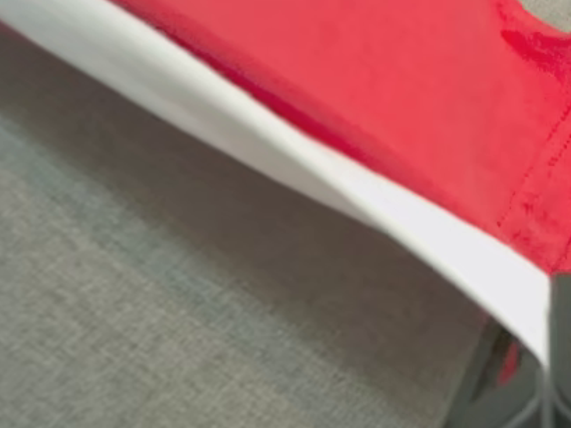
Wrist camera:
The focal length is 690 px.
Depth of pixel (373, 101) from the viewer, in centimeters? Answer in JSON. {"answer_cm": 17.1}
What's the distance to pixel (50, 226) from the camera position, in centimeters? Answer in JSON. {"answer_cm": 16.5}
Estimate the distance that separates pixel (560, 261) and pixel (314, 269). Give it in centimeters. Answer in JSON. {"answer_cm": 5.7}
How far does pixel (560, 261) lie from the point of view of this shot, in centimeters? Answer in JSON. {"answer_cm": 15.2}
